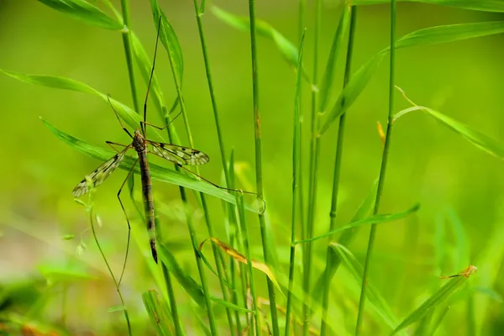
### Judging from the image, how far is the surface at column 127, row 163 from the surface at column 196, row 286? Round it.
0.03 m

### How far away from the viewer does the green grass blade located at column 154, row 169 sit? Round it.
0.17 m

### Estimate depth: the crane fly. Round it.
0.17 m

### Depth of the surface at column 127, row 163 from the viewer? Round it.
0.17 m

